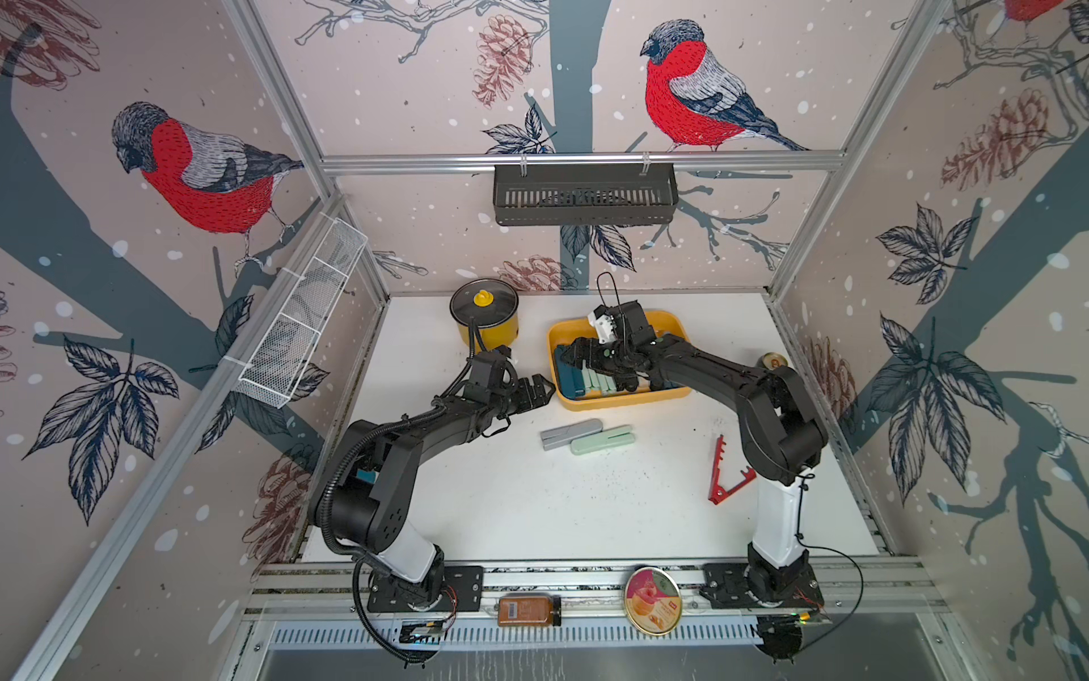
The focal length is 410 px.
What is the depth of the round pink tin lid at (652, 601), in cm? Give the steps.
Actual size ≈ 9.7 cm
Edge pixels: (624, 601), (681, 601)
Size in the image = 681 - 624 = 57 px
Distance = focal length * actual size / size in the image = 410 * 9.7 / 57 = 69.8 cm
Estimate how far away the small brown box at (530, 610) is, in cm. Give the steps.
Actual size ≈ 10.6 cm
Edge pixels: (498, 610), (561, 610)
Size in the image = 561 - 498 = 63 px
Distance = focal length * actual size / size in the image = 410 * 10.6 / 63 = 69.0 cm
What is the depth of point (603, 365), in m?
0.856
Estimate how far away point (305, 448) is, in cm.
91.5
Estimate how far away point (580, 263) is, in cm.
120.6
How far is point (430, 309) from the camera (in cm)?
122.0
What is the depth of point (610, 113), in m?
0.900
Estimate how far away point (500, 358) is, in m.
0.764
